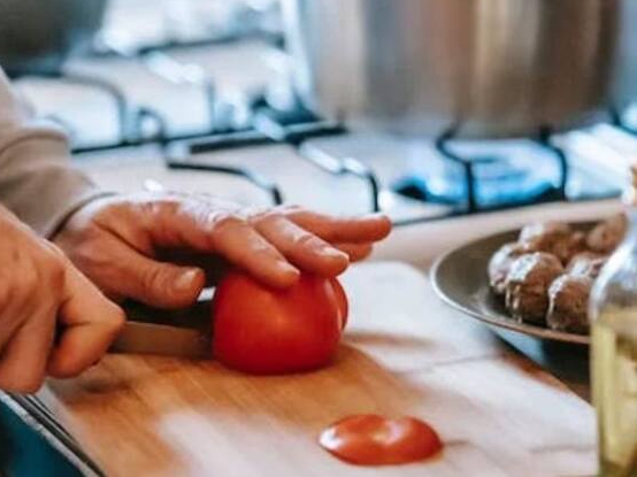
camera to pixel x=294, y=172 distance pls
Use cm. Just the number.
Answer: 218.9
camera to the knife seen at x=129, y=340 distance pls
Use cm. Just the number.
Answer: 182.9
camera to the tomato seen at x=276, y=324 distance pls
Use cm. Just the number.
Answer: 179.3
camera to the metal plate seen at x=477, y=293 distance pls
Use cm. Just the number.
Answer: 186.4
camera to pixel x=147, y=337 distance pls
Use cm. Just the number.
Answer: 182.6
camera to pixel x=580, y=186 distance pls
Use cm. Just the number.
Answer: 213.3
